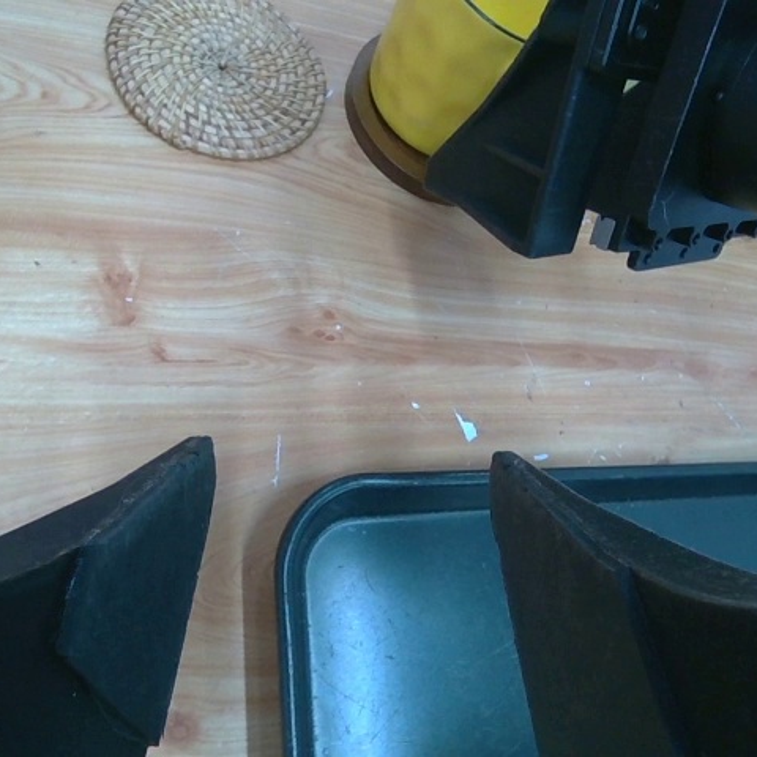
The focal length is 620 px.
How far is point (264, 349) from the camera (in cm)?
27.2
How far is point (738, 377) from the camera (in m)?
0.370
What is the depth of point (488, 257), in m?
0.331
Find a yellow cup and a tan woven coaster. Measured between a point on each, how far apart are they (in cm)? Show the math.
Yellow cup: at (443, 54), depth ≈ 26.6 cm
Tan woven coaster: at (215, 74), depth ≈ 30.0 cm
Gap in the image plane ≈ 10.7 cm
Depth gap = 30.0 - 26.6 = 3.4 cm
Total distance = sqrt(gap in the image plane^2 + depth gap^2) = sqrt(10.7^2 + 3.4^2) = 11.2 cm
